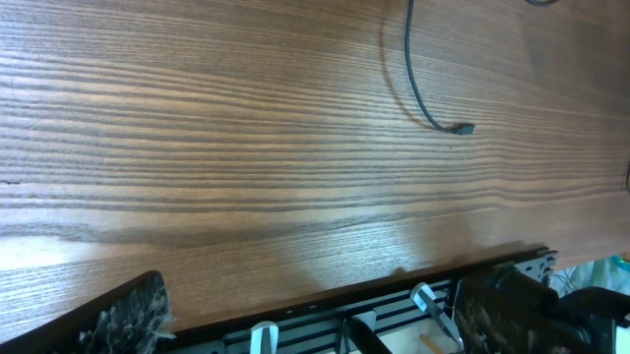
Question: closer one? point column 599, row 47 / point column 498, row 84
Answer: Point column 498, row 84

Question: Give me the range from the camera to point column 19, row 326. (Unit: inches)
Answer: 9.4 in

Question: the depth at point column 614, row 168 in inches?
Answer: 22.7 in

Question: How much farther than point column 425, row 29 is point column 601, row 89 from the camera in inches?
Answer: 6.5 in

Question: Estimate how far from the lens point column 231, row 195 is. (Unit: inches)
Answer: 11.2 in

